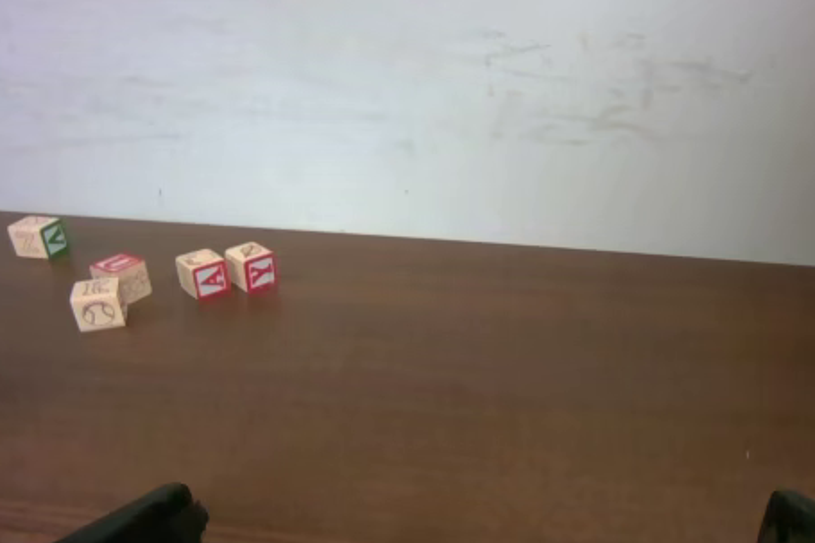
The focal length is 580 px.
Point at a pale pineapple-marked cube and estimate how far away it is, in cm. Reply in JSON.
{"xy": [97, 305], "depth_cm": 43.1}
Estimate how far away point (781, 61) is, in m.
0.529
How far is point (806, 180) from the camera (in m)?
0.581
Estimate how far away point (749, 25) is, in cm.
51.5
